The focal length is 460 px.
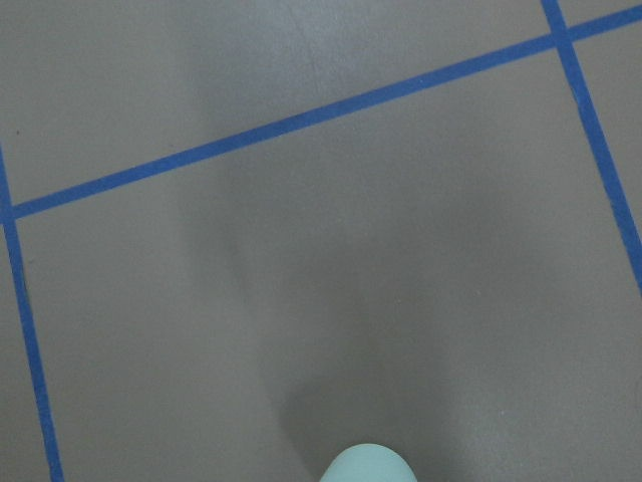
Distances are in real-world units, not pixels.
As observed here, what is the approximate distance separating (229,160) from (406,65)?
5.39 inches

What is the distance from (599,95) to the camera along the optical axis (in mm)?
296

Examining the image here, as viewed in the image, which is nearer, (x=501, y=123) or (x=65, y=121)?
(x=501, y=123)

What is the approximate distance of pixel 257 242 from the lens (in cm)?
31.5

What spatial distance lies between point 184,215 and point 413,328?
0.571ft

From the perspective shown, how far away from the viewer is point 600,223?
0.951ft

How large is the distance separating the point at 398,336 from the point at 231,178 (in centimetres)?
15.6

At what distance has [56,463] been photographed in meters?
0.320

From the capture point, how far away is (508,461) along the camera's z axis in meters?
0.286

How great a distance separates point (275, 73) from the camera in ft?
1.057

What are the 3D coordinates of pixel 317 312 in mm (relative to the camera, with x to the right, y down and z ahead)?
(-3, 49, 307)

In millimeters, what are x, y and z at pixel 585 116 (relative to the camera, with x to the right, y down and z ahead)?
(169, -78, 296)

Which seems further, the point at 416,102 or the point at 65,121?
the point at 65,121

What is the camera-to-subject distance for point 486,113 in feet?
0.995

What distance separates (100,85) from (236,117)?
0.349 feet

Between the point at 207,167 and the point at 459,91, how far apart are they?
179 mm

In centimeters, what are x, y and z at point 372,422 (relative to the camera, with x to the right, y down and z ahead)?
(3.3, 11.7, 29.7)

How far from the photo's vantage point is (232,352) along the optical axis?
311mm

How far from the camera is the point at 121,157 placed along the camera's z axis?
1.087 ft

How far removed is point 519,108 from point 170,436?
1.042 feet

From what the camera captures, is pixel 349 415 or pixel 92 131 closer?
pixel 349 415
